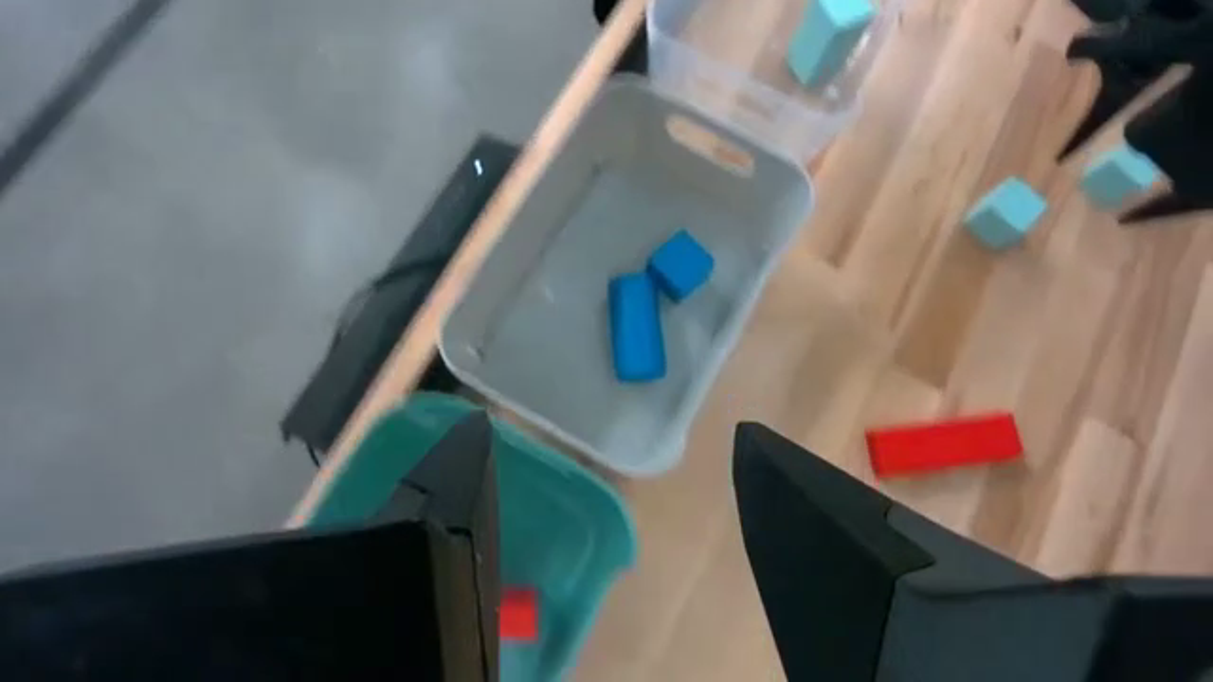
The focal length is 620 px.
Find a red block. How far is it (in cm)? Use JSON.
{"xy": [916, 448], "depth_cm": 36.7}
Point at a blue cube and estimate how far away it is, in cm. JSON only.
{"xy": [999, 220], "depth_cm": 39.2}
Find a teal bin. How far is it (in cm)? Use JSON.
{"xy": [565, 521], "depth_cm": 36.1}
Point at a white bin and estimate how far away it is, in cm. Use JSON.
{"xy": [630, 188], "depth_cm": 41.2}
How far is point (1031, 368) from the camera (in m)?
0.395
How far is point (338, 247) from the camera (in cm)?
130.4
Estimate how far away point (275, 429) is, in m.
1.216
